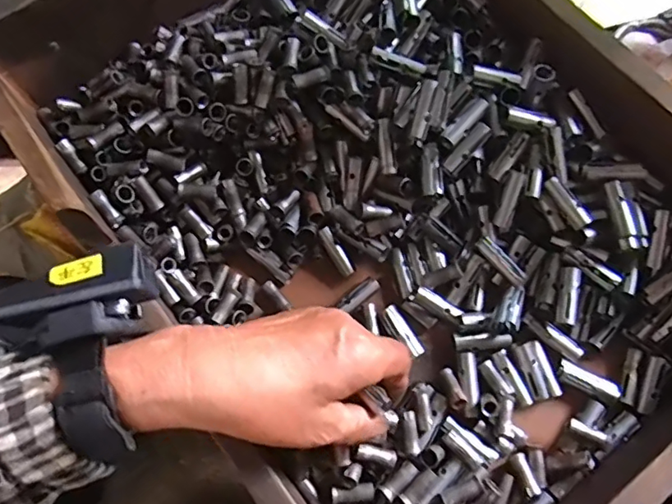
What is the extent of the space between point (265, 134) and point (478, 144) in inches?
5.63

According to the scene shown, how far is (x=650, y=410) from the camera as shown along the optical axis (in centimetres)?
33.2

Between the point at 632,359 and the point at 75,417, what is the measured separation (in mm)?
325

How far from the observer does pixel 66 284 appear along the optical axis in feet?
0.83

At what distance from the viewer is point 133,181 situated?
34.9 centimetres

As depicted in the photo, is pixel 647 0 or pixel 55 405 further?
pixel 647 0

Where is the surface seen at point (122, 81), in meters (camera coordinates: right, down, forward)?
(-0.149, -0.119, 0.372)

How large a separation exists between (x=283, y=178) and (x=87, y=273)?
15.7 centimetres

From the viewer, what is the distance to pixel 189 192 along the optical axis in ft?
1.17

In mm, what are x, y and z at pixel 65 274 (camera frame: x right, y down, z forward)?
(-130, 11, 256)

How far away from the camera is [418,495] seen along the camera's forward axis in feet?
1.03

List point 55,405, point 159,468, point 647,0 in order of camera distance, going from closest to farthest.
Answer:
point 55,405 < point 159,468 < point 647,0

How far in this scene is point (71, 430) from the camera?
0.777 feet

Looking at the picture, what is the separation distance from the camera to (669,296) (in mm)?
342

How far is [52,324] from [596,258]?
12.43 inches

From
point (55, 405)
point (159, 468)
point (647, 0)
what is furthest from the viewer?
point (647, 0)

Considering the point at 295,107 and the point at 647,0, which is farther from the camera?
the point at 647,0

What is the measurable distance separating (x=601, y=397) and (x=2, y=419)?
32.9 centimetres

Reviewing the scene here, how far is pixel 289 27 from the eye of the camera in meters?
0.37

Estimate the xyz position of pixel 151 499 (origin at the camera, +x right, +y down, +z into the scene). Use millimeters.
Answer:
(-115, 155, 334)

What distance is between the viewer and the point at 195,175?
37.4 cm

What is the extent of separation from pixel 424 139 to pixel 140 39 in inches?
9.01
